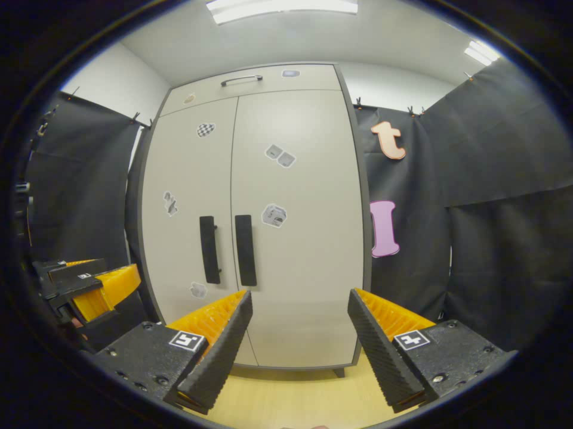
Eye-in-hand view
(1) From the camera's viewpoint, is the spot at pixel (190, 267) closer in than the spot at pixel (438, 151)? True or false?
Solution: True.
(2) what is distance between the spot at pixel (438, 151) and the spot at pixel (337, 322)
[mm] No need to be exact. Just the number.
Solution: 906
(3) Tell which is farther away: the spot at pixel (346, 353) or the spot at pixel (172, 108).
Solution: spot at pixel (172, 108)
